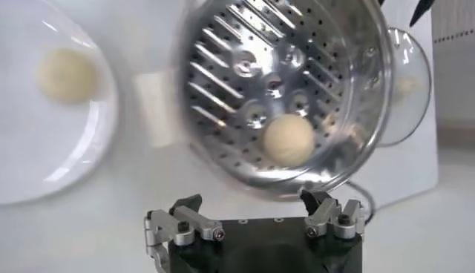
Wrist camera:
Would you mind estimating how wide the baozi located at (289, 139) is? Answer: 3.1 in
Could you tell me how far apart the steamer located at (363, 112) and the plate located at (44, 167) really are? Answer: 20.5 in
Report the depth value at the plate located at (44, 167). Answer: 15.7 in
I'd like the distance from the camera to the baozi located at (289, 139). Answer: 13.1 in
